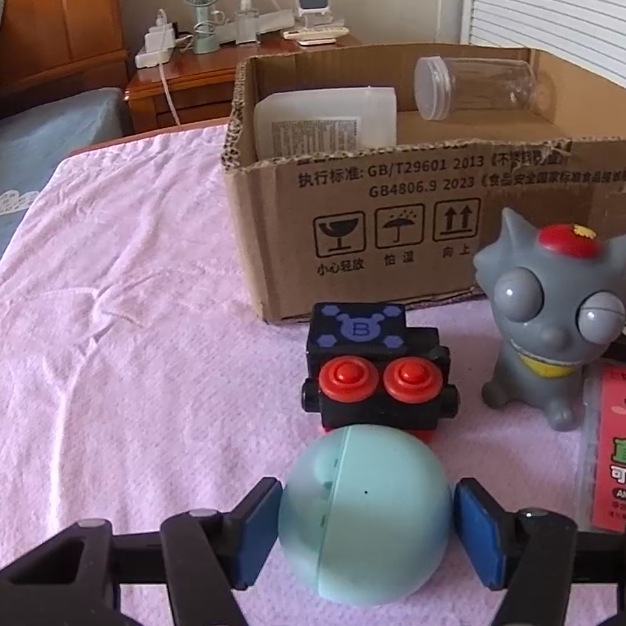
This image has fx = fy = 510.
The camera is separated from the pale blue egg-shaped toy by 4.9 in.
The pale blue egg-shaped toy measures 1.8 in across.
The straight-line distance between the pink cloth at column 116, row 347 and the pale blue egg-shaped toy at column 366, row 515 is 5.9 in.
